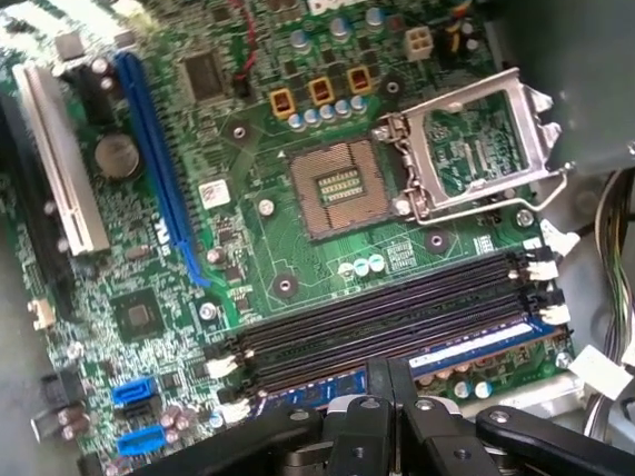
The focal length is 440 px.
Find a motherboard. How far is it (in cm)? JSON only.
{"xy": [230, 235], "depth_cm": 20.8}
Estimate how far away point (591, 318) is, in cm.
22.2
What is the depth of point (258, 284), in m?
0.210
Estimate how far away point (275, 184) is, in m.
0.208
